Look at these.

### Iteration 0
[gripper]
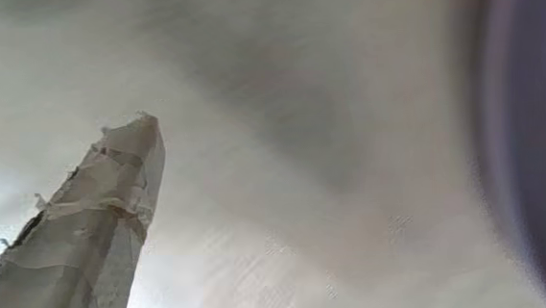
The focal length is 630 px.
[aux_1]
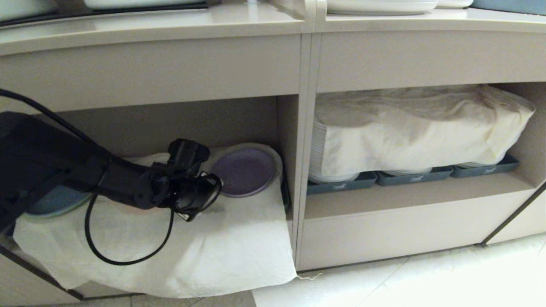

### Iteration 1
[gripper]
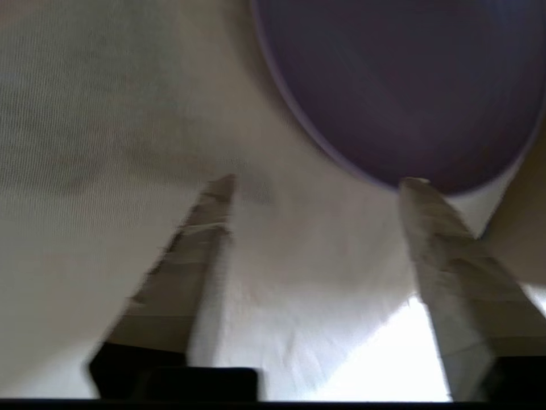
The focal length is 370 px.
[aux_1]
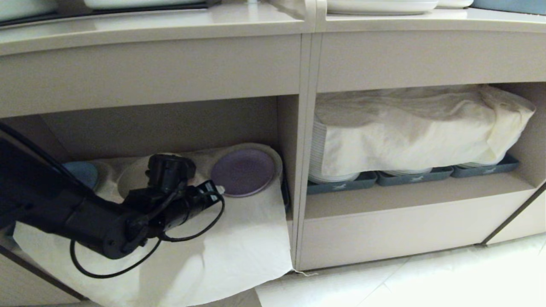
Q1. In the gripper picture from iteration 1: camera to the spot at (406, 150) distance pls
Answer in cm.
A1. 19.8 centimeters.

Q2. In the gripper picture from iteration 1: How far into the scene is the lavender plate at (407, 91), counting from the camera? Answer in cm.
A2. 20.3 centimeters.

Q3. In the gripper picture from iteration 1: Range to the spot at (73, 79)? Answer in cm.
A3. 15.3 centimeters.

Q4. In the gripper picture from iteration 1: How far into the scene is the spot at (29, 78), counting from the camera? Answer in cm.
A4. 14.7 centimeters.

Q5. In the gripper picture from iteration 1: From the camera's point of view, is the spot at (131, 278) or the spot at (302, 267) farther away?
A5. The spot at (302, 267).

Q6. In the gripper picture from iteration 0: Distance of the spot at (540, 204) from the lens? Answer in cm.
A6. 17.0 centimeters.

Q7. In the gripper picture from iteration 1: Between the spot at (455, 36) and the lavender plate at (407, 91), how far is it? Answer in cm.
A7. 5.5 centimeters.

